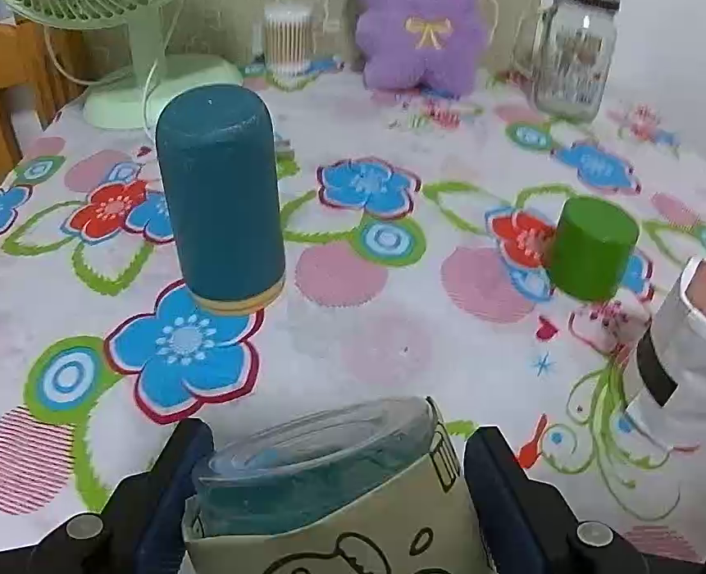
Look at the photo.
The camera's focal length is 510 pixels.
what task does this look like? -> Picking up or placing tabletop items
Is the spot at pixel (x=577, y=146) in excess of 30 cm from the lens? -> yep
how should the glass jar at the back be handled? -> Grip it gently and keep it upright, since glass can break if squeezed or knocked.
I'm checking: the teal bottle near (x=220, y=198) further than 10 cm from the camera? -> yep
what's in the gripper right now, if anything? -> A round, clear-topped item with a cream wrap that has black line drawings on it is between the two fingers.
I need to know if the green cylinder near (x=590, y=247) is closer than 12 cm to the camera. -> nope
